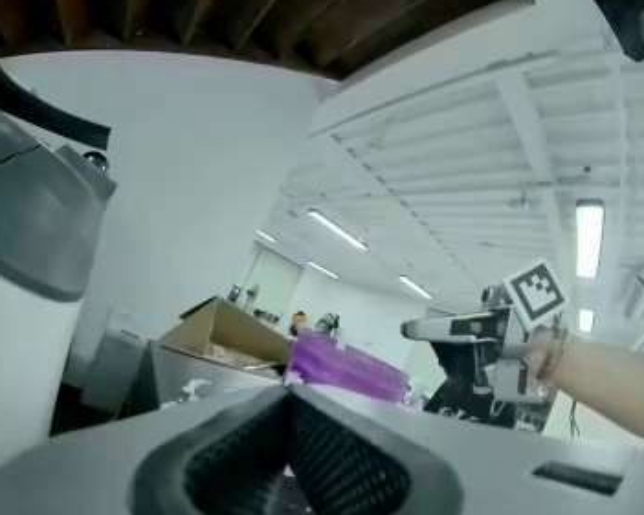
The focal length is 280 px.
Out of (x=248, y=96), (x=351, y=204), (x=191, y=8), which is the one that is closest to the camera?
(x=191, y=8)

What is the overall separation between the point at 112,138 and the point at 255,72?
2.824 ft

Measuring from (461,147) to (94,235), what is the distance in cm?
237.1

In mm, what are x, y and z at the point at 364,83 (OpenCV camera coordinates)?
(276, -1043, 1499)

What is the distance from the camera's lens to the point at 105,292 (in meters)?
1.034

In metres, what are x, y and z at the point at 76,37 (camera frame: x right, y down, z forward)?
(-1.055, -0.994, 0.724)

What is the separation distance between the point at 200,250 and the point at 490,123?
201.5 cm

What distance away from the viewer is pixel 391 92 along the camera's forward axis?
1.488m

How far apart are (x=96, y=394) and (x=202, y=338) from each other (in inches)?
19.22

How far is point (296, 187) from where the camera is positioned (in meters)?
3.847

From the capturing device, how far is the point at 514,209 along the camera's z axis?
2.364 m

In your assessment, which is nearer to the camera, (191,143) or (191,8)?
(191,8)

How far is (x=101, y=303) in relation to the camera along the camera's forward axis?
1.029 meters

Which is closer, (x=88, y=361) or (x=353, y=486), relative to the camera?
(x=353, y=486)

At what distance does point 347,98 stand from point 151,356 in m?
1.812

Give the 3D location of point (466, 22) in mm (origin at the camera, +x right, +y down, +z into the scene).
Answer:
(696, -1055, 972)

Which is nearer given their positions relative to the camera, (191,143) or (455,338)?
(455,338)

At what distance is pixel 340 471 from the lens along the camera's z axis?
7.6 cm

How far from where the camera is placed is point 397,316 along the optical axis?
6290 mm

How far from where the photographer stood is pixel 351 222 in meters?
4.221

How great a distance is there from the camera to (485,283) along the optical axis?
433.2 cm

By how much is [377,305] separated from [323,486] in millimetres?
6545

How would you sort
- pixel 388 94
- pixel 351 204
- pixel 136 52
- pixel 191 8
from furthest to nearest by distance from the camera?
pixel 351 204
pixel 388 94
pixel 136 52
pixel 191 8
